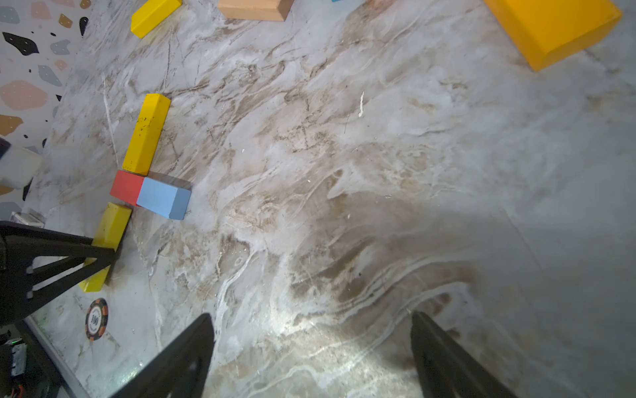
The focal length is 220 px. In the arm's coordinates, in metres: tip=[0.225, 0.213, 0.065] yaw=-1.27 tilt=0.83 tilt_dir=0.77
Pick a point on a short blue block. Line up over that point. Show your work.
Short blue block: at (162, 198)
Where the gripper would land: (351, 304)
Offset right in the picture ≈ -0.180 m
Offset up in the picture ≈ 0.078 m
Picture right, in the arm's axes = (cos(yaw), sin(yaw)) = (cos(-1.27), sin(-1.27)) = (0.296, -0.955)
Picture up, in the arm's axes = (-sin(yaw), cos(yaw)) = (0.955, 0.296)
Move = offset right × picture right + offset up × picture up = -0.180 × (0.296, -0.955) + 0.078 × (0.955, 0.296) = (0.021, 0.195) m
Goal = tip + move = (0.225, 0.213) + (0.021, 0.195) = (0.246, 0.408) m
Distance to move = √(0.021² + 0.195²) = 0.196 m
Lined up before the move (within 0.02 m)? 0.196 ≥ 0.02, so no
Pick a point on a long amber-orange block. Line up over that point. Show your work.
Long amber-orange block: at (551, 28)
Where the gripper would land: (351, 304)
Offset right in the picture ≈ 0.113 m
Offset up in the picture ≈ 0.130 m
Picture right, in the arm's axes = (cos(yaw), sin(yaw)) = (cos(-1.27), sin(-1.27)) = (0.296, -0.955)
Picture up, in the arm's axes = (-sin(yaw), cos(yaw)) = (0.955, 0.296)
Move = offset right × picture right + offset up × picture up = 0.113 × (0.296, -0.955) + 0.130 × (0.955, 0.296) = (0.158, -0.069) m
Goal = tip + move = (0.225, 0.213) + (0.158, -0.069) = (0.383, 0.144) m
Distance to move = √(0.158² + (-0.069)²) = 0.172 m
Lined up before the move (within 0.02 m)? 0.172 ≥ 0.02, so no
